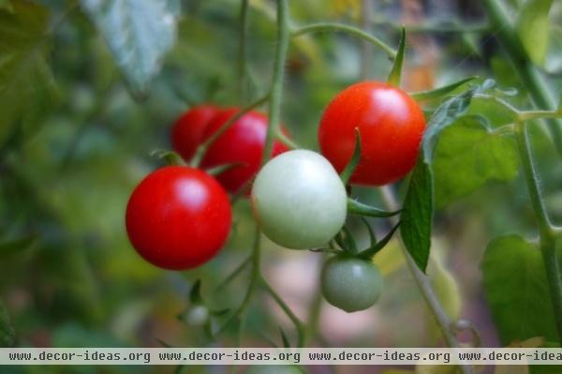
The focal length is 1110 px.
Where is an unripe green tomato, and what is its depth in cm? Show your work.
Pixel: (299, 200)
Edge pixels: (282, 154), (316, 246)
Apparent span = sqrt((316 - 282)^2 + (246 - 154)^2) = 98 px
Actual span ≈ 2.4 cm
Distance = focal length * actual span / apparent span = 1110 * 2.4 / 98 = 27.2 cm
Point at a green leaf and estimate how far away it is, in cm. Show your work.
Pixel: (424, 180)
Edge pixels: (409, 253), (452, 97)
Apparent span = sqrt((452 - 409)^2 + (253 - 97)^2) = 162 px
Actual span ≈ 4.1 cm
Distance = focal length * actual span / apparent span = 1110 * 4.1 / 162 = 28.1 cm
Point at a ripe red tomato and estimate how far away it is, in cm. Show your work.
Pixel: (178, 217)
Edge pixels: (128, 235), (229, 201)
Apparent span = sqrt((229 - 128)^2 + (235 - 201)^2) = 107 px
Actual span ≈ 3.0 cm
Distance = focal length * actual span / apparent span = 1110 * 3.0 / 107 = 31.1 cm
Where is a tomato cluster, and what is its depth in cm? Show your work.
Pixel: (280, 186)
Edge pixels: (125, 219), (418, 149)
Apparent span = sqrt((418 - 125)^2 + (219 - 149)^2) = 301 px
Actual span ≈ 8.1 cm
Distance = focal length * actual span / apparent span = 1110 * 8.1 / 301 = 29.9 cm
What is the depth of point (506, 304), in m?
0.346
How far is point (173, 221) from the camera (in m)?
0.316
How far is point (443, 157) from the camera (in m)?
0.352
